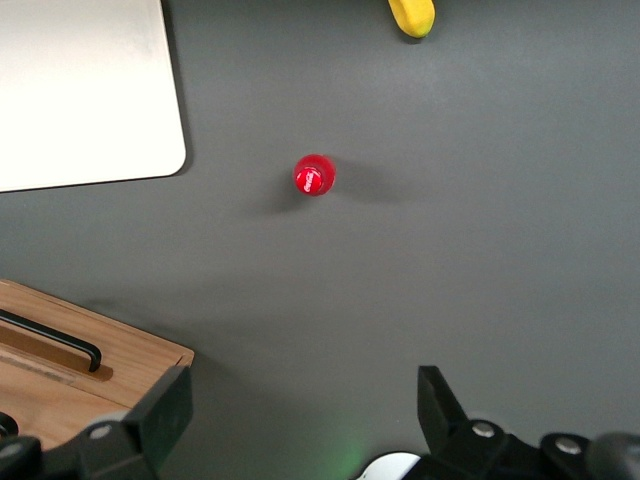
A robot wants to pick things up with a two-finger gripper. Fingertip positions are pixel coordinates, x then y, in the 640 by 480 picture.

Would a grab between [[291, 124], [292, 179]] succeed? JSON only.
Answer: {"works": false, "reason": "finger_hits_object"}

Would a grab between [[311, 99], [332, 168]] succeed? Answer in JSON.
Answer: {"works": false, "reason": "finger_hits_object"}

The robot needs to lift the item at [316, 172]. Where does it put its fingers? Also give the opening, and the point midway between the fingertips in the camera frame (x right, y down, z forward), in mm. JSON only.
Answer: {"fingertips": [[292, 164], [338, 187]], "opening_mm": 65, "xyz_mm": [-11, -81, 487]}

